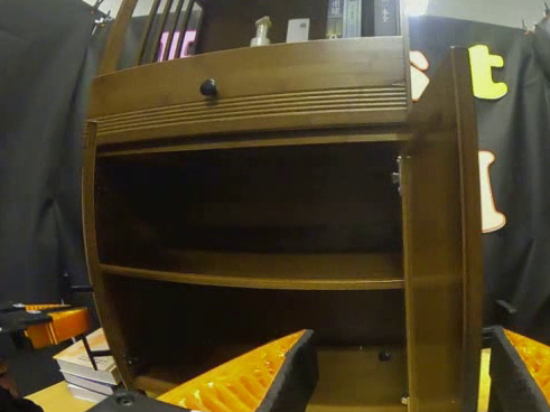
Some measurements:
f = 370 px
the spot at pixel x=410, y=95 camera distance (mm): 430
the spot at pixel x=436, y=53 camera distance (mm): 1195
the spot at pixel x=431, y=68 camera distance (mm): 1192
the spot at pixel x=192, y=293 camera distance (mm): 866
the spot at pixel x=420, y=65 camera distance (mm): 1205
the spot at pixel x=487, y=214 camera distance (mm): 1100
